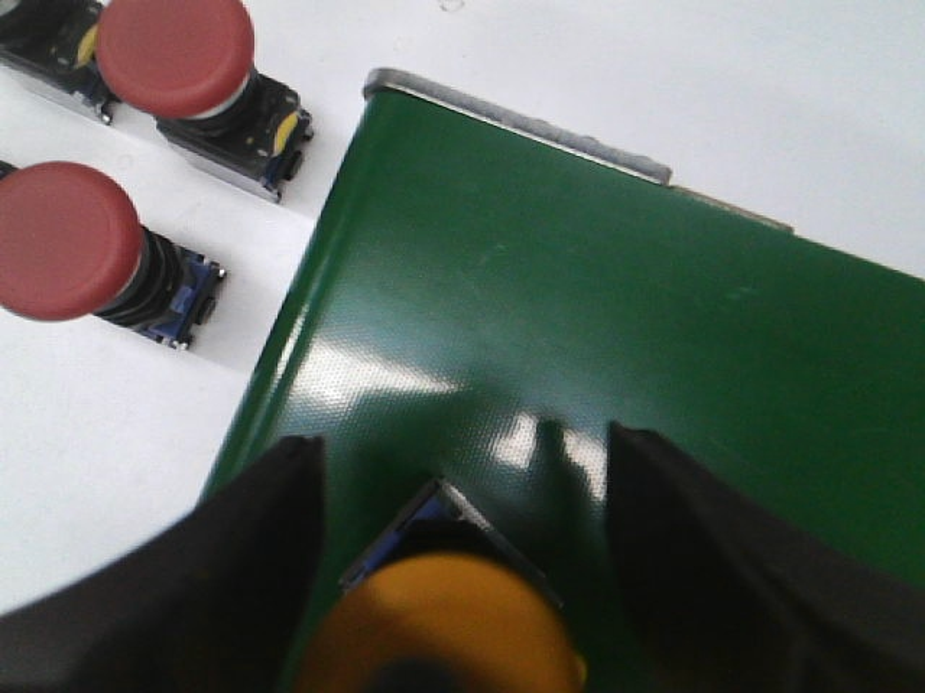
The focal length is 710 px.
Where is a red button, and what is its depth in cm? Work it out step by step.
Pixel: (68, 220)
Edge pixels: (71, 163), (71, 318)
Span in the image = 318 - 163 = 155 px
Actual span ≈ 3.6 cm
Distance from the camera = focal length * actual span / span in the image = 710 * 3.6 / 155 = 16.5 cm
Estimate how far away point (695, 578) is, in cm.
9.2
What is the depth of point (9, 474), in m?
0.231
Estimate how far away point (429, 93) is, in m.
0.176
